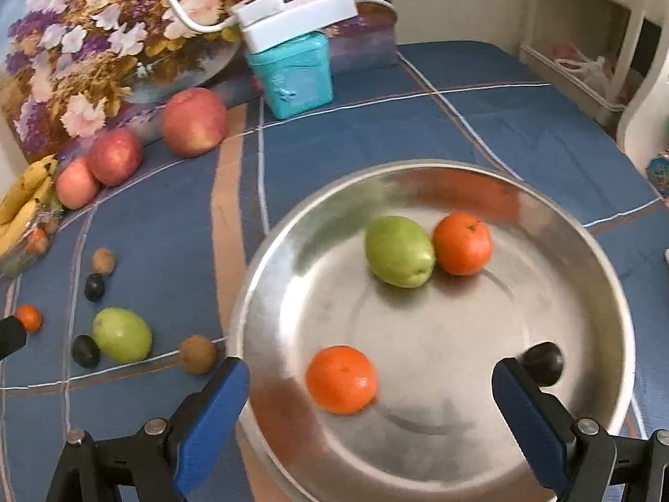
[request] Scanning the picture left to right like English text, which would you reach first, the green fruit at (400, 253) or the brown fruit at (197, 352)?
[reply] the brown fruit
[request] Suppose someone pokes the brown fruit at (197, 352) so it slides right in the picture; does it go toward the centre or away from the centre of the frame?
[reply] toward the centre
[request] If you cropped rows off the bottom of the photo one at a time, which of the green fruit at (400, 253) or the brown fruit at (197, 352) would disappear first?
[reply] the brown fruit
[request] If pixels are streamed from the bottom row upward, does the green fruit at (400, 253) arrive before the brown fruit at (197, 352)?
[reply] no
